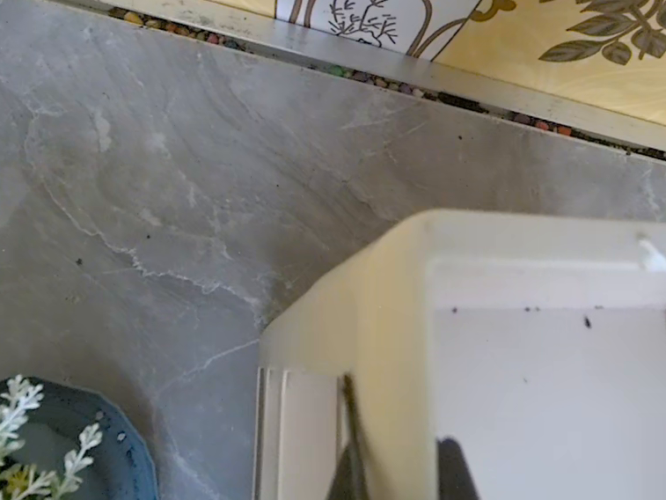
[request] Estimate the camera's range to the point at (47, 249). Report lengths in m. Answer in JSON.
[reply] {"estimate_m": 0.345}
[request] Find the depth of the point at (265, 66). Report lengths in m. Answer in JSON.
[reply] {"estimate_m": 0.384}
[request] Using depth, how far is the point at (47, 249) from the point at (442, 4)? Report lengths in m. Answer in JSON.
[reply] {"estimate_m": 0.269}
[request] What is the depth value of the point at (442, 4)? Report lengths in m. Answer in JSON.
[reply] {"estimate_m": 0.358}
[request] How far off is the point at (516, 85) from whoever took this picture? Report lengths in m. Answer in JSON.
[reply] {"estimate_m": 0.424}
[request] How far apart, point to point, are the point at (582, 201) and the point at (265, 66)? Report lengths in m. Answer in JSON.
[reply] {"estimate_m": 0.240}
